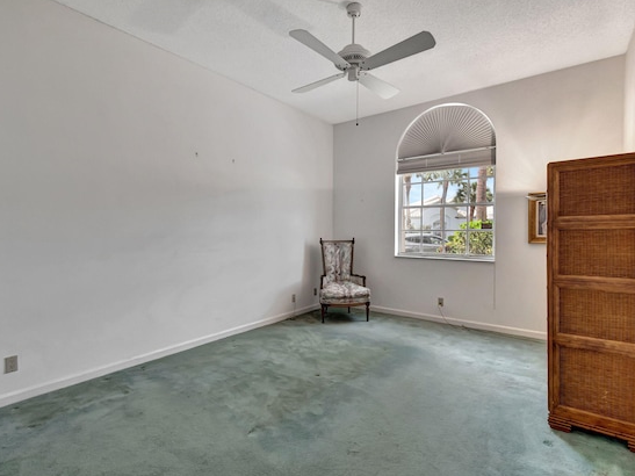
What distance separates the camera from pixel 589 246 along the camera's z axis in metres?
2.21

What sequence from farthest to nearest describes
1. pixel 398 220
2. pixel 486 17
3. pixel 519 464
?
1. pixel 398 220
2. pixel 486 17
3. pixel 519 464

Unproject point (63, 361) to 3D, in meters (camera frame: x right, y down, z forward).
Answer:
(-2.10, 1.02, 2.90)

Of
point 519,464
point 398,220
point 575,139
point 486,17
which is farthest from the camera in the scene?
point 398,220

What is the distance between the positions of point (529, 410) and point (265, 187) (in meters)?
3.71

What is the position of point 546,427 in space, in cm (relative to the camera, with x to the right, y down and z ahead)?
(150, 124, 229)

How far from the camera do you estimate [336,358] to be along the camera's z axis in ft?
11.6

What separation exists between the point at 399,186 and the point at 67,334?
14.8ft

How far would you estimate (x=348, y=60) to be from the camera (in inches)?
113

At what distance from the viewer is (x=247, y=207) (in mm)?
4517

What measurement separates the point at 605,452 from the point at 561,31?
336 centimetres

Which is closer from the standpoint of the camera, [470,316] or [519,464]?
[519,464]

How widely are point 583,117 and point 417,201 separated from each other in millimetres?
2193

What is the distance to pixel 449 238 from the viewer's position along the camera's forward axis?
16.5ft

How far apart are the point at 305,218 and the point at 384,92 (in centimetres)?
253

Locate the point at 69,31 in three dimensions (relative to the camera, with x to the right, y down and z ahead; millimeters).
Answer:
(-2071, -1721, 2912)

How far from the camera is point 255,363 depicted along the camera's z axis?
340cm

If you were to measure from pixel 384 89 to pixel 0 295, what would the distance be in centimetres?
355

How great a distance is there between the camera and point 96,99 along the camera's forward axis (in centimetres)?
311

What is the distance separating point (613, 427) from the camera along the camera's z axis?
2.11 meters

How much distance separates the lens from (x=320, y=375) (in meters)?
3.13

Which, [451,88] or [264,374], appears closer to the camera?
[264,374]

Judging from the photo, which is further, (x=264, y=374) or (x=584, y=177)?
(x=264, y=374)
